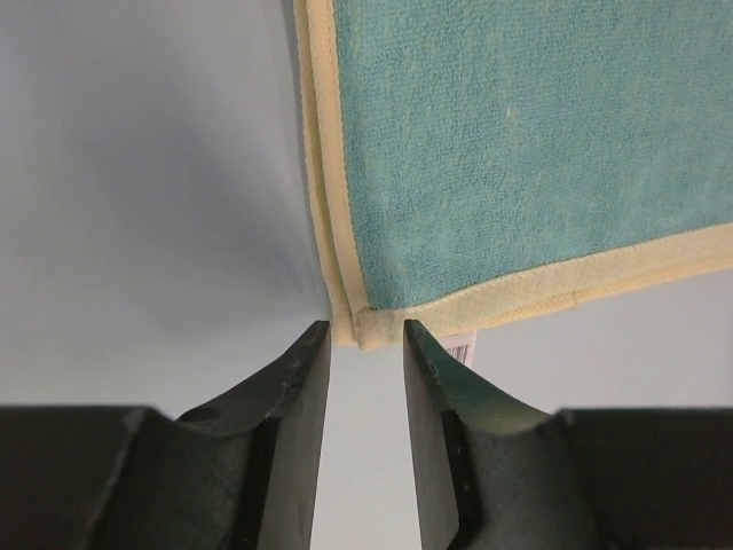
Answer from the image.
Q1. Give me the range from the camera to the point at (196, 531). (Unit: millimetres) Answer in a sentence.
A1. Looking through the camera, the point at (196, 531) is about 42 millimetres away.

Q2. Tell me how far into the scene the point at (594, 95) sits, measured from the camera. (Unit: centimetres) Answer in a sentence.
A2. Seen from the camera, the point at (594, 95) lies at a depth of 16.1 centimetres.

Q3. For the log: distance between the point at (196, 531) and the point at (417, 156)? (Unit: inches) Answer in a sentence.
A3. The direct distance between the point at (196, 531) and the point at (417, 156) works out to 5.1 inches.

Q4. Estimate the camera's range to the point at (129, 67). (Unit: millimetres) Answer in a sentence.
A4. Looking through the camera, the point at (129, 67) is about 114 millimetres away.

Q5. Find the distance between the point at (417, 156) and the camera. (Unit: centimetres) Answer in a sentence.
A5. From the viewpoint of this photo, the point at (417, 156) is 14.9 centimetres away.

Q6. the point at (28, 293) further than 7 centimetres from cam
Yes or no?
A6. Yes.

